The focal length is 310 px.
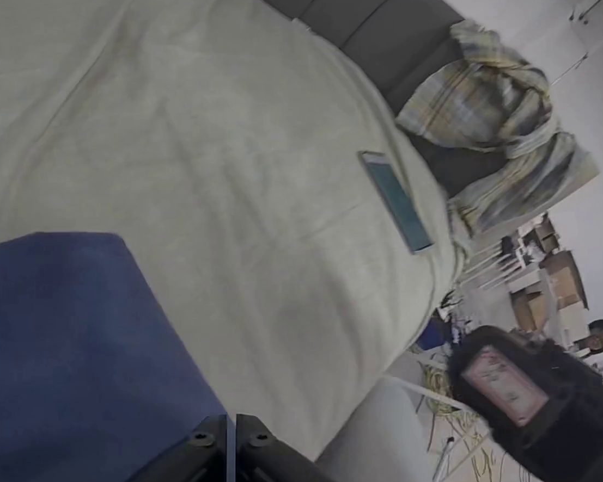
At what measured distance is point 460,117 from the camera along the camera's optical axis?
51.6cm

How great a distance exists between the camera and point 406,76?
1.911ft

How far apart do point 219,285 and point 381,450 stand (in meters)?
0.21

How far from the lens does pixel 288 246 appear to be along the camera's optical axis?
0.826 ft

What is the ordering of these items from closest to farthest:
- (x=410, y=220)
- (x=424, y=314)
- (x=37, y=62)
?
(x=37, y=62)
(x=424, y=314)
(x=410, y=220)

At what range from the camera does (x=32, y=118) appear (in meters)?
0.15

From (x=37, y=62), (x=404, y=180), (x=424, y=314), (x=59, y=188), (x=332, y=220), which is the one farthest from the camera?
(x=404, y=180)

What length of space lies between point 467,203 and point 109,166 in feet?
1.89

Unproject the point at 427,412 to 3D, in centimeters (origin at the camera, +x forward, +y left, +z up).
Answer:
(135.2, -68.4, -82.5)

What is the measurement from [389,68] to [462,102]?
175 millimetres

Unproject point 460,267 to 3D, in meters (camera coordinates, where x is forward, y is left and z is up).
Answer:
(0.542, -0.299, -0.040)

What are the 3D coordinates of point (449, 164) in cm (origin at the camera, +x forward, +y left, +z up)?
(56.6, -29.2, 15.3)

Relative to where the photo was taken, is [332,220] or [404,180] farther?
[404,180]

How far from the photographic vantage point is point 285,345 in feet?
0.67

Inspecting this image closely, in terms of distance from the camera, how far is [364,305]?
11.23 inches

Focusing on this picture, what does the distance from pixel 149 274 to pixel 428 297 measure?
0.37m

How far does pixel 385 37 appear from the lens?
580 mm

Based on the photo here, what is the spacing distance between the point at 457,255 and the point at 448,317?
136.4cm

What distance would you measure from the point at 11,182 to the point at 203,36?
0.33 m

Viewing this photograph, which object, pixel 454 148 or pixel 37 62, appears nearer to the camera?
pixel 37 62

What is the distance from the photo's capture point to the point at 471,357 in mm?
121

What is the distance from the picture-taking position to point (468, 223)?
0.56m
